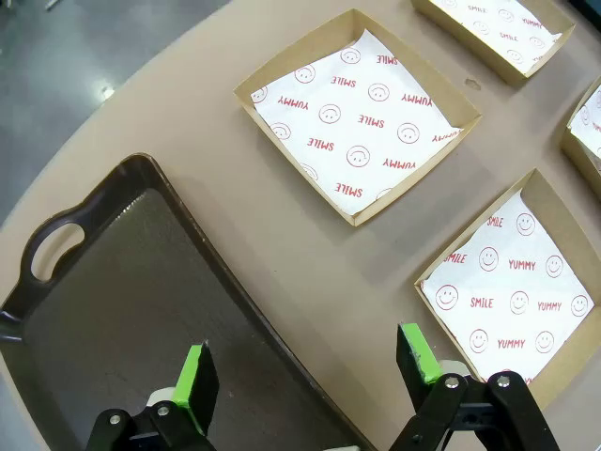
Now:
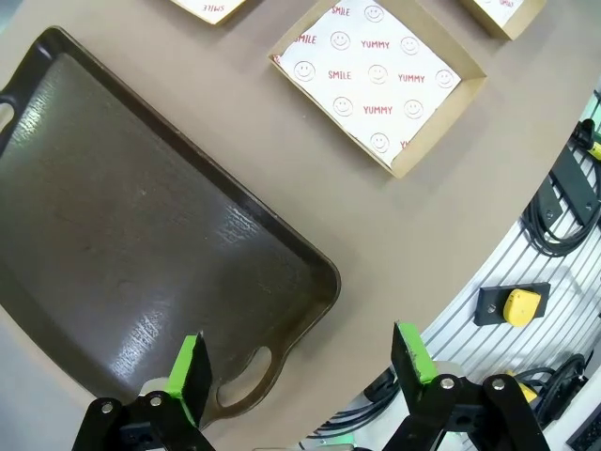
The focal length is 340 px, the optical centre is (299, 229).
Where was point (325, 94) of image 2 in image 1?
[463, 326]
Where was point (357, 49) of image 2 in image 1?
[503, 270]
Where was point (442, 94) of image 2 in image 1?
[574, 323]
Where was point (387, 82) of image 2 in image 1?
[526, 311]
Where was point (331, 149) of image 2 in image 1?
hidden
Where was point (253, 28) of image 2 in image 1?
[393, 228]
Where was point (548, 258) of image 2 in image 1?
out of view
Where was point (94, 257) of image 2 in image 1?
hidden
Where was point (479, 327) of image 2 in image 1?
out of view
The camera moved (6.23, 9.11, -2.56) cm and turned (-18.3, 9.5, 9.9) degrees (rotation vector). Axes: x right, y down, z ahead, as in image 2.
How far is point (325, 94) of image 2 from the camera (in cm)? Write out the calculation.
Same point in image 1: (463, 326)
Lens distortion: too large to triangulate
Estimated depth ≈ 27.6 cm
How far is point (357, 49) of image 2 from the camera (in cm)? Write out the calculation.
Same point in image 1: (503, 270)
Lens distortion: too large to triangulate
Estimated depth ≈ 26.9 cm
